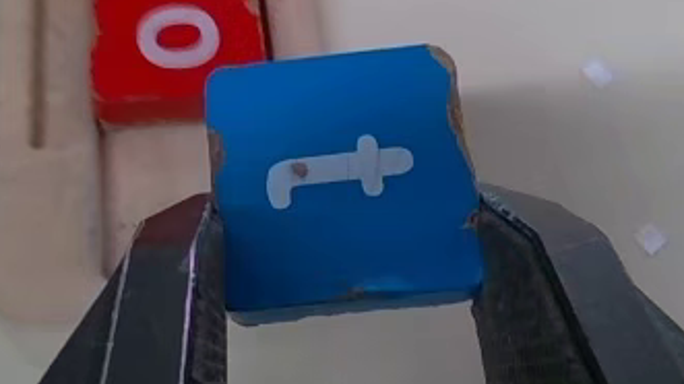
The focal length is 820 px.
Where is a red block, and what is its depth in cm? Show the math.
Location: (172, 21)
Opposite edges: (94, 47), (263, 35)
Size in the image = √((263 - 94)² + (47 - 35)²) = 169 px
Real size ≈ 3.1 cm
Distance = focal length · real size / size in the image = 820 · 3.1 / 169 = 15.0 cm
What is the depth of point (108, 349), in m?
0.067
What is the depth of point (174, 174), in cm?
14.3
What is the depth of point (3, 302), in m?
0.129
